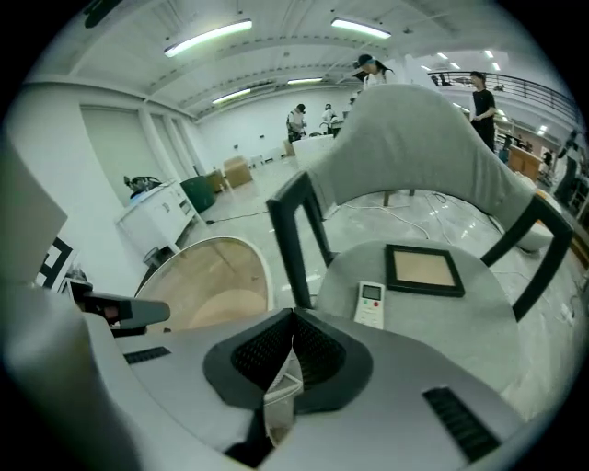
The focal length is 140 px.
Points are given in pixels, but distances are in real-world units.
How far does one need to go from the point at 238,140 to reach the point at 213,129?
1.043 m

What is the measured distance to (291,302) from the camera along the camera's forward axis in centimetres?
71.1

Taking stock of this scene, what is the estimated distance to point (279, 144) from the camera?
4.970 meters

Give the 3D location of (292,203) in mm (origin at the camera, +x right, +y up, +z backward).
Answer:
(-3, 45, -168)

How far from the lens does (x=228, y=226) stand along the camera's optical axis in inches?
62.31

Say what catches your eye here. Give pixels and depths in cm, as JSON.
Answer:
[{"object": "white remote", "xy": [370, 304], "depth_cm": 18.5}]

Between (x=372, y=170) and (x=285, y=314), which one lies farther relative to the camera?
(x=372, y=170)

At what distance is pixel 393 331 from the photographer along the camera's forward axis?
16.0cm

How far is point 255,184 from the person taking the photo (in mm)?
2785

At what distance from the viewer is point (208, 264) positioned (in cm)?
53.8

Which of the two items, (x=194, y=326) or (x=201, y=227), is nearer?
(x=194, y=326)

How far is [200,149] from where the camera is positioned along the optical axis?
364.1 cm

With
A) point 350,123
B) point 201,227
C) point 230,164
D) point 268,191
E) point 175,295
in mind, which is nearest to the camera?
point 350,123

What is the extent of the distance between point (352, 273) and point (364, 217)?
3.229ft

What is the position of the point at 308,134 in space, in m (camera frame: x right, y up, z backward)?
(0.588, 4.327, -4.880)

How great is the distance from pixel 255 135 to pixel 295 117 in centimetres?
239.4

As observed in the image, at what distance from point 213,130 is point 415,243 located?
20.980 ft

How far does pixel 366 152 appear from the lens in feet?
0.867
